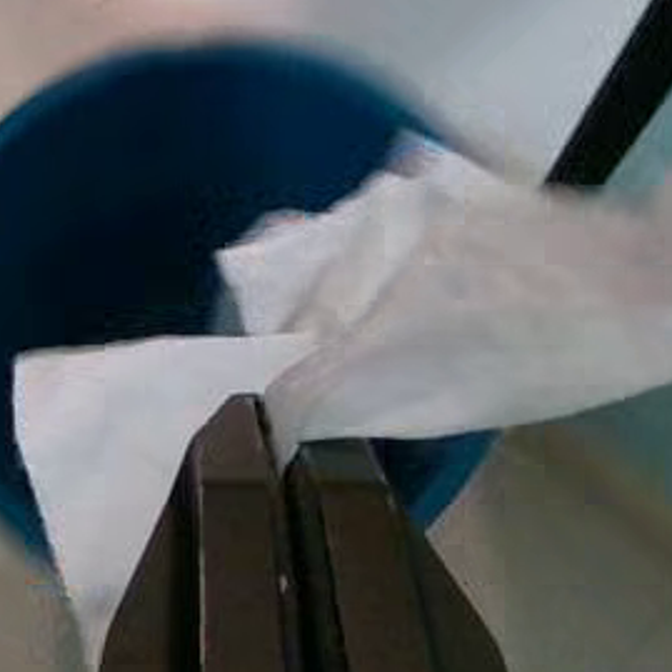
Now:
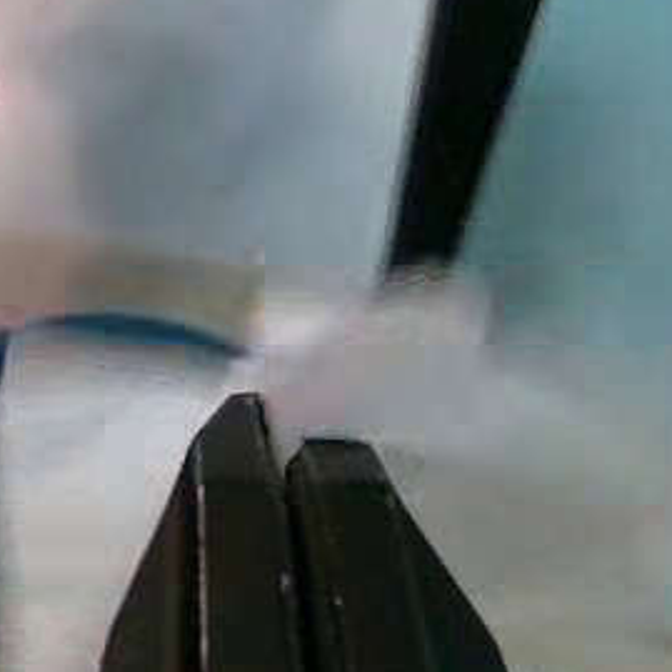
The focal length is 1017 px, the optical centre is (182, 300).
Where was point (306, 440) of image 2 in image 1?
on the gripper
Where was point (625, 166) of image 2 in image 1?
out of view
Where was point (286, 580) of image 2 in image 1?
on the gripper
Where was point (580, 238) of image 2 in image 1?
out of view
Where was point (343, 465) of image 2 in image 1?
on the gripper
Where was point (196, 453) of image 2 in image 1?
on the gripper
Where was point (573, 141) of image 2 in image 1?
out of view
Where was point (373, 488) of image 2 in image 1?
on the gripper
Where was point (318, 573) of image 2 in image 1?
on the gripper
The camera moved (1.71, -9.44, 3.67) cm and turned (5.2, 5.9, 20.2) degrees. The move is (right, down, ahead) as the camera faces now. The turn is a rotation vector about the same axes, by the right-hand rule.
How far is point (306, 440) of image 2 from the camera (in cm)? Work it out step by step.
Same point in image 1: it moves with the camera, so can't triangulate
Estimated depth: about 9.5 cm
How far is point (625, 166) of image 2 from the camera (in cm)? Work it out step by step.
Same point in image 1: out of view, so can't triangulate
Estimated depth: about 27.8 cm
